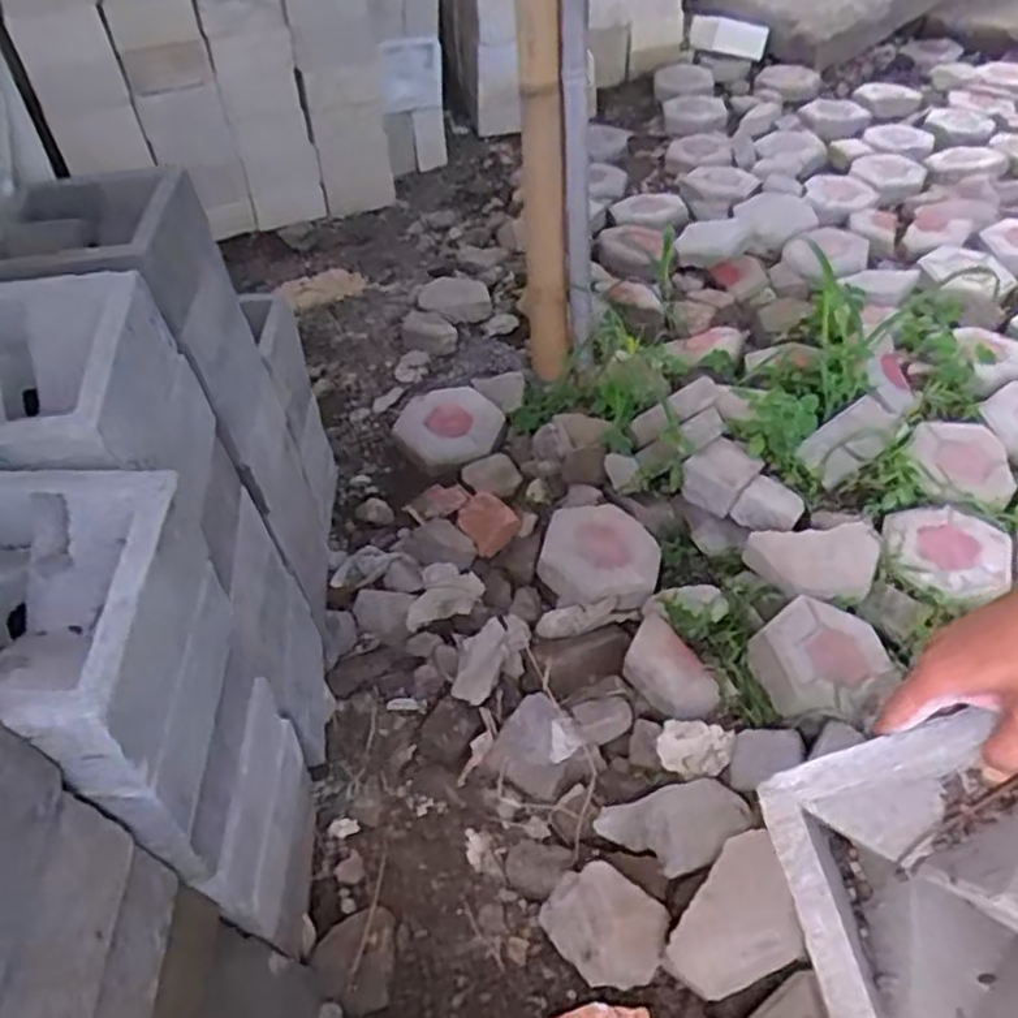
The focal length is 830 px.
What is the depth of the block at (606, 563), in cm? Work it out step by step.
Edge pixels: (538, 558), (661, 558)
True size ≈ 21.1 cm
Apparent size = 661 − 538 = 123 px
Distance from the camera = focal length × true size / apparent size = 830 × 21.1 / 123 = 142.4 cm
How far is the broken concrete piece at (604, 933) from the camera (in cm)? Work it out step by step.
Edge pixels: (551, 893), (656, 974)
True size ≈ 15.9 cm
Apparent size = √((656 − 551)² + (974 − 893)²) = 133 px
Distance from the camera = focal length × true size / apparent size = 830 × 15.9 / 133 = 99.2 cm
